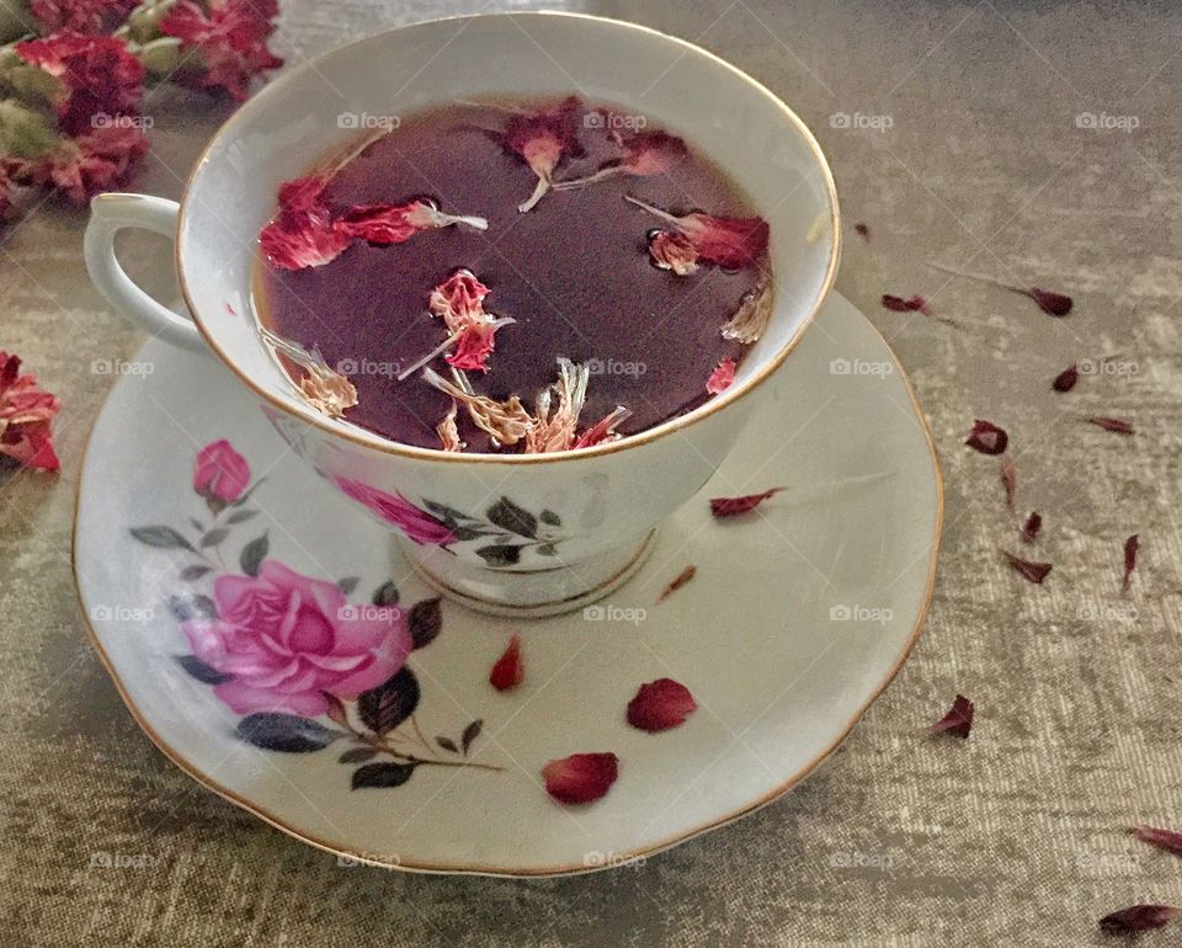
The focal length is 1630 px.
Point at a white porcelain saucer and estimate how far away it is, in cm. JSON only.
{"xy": [714, 633], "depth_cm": 26.2}
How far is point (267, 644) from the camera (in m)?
0.259
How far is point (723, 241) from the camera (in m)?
0.265
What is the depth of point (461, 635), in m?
0.263
